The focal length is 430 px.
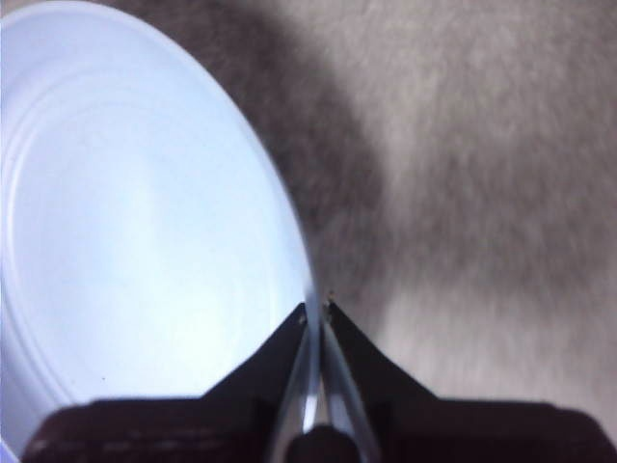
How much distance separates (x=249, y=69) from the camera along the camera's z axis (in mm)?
156

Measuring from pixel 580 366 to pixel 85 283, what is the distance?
183 millimetres

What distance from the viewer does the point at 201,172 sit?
15.3 centimetres

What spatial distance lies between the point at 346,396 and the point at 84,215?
0.138m

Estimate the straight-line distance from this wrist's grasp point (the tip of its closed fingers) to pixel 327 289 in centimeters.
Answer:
3.6

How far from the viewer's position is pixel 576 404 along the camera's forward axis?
5.06 inches

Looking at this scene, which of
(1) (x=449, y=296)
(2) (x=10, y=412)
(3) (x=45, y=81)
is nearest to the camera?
(1) (x=449, y=296)

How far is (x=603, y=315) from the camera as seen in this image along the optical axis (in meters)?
0.122

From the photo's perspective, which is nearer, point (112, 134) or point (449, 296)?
point (449, 296)

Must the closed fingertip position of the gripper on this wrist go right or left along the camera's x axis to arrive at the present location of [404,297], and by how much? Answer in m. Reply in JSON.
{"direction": "right", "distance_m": 0.029}

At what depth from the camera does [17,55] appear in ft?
0.511

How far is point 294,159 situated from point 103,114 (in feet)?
0.239

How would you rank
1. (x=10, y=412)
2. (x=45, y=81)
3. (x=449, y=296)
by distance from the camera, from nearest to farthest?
(x=449, y=296), (x=45, y=81), (x=10, y=412)

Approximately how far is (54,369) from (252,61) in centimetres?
15.5

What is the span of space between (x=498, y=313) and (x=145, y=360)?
136mm

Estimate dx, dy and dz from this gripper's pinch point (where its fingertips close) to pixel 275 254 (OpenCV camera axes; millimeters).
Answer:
(-15, -21, 26)

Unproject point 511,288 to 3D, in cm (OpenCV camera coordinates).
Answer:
(5.9, 1.8, 13.1)

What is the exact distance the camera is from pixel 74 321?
0.187 meters

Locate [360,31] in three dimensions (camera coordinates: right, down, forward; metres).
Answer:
(0.014, -0.063, 0.137)

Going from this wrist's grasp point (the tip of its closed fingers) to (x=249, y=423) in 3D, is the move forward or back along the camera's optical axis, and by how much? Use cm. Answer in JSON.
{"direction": "back", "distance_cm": 6.7}

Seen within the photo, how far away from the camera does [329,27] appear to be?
14.1cm

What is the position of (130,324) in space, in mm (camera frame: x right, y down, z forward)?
(-76, 39, 179)

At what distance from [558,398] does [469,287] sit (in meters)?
0.041

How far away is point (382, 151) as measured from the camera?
141mm

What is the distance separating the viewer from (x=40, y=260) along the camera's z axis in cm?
18.7

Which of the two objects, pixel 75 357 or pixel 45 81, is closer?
pixel 45 81

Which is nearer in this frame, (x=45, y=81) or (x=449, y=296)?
(x=449, y=296)
